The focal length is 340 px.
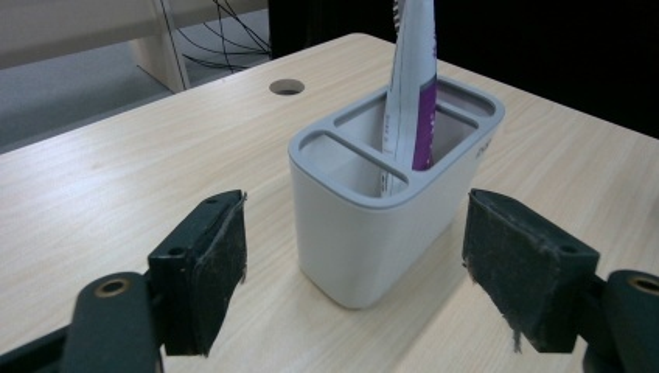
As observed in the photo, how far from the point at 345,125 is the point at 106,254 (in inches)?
8.31

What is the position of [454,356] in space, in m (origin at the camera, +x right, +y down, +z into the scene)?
(0.081, 0.110, 0.217)

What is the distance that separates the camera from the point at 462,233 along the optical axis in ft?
0.959

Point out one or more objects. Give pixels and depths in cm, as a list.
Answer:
- tube (412, 70): 20.8 cm

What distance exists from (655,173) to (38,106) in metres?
2.134

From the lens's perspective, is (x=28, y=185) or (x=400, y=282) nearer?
(x=400, y=282)

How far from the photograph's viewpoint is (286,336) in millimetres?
223

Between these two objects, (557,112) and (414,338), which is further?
(557,112)

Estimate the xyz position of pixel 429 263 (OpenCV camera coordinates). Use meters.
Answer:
(0.080, 0.061, 0.269)

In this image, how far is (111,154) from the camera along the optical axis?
0.351 metres

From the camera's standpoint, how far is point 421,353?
0.218 meters

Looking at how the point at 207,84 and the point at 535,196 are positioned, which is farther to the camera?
the point at 207,84

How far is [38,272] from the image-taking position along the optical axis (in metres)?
0.247

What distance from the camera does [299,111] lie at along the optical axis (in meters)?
0.427

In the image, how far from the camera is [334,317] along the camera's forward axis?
0.234 metres

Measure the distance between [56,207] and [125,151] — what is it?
0.283 feet

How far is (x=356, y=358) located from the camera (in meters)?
0.214

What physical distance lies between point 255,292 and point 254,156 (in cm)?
16.0
